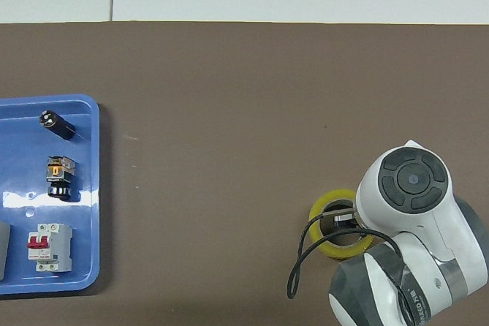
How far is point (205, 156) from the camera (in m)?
0.87
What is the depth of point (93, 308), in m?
0.84
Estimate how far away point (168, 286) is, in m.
0.85
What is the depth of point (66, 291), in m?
0.83
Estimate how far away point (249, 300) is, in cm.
84.7
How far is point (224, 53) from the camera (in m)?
0.89
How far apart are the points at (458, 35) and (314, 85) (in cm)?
27.1
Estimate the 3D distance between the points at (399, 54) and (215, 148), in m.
0.36
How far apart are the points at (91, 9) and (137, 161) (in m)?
0.29
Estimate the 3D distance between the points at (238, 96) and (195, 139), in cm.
10.8
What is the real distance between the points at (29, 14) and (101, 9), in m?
0.13
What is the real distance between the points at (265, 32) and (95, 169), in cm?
38.0
